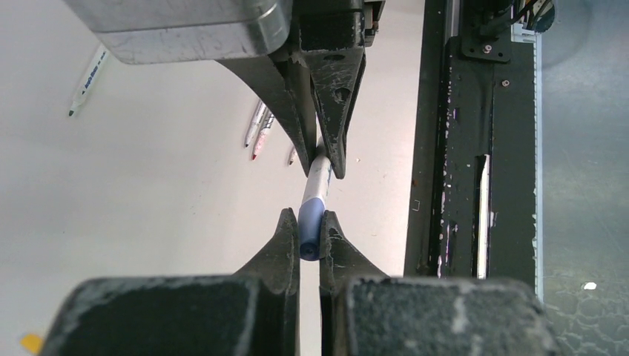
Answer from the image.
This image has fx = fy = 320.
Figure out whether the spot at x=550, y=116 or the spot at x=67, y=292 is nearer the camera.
The spot at x=67, y=292.
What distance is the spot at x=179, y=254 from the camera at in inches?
Around 14.8in.
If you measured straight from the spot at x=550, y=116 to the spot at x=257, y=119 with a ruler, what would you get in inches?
Around 15.4in.
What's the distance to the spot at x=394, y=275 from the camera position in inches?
Around 15.0in.
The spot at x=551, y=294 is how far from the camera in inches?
Around 14.9in.
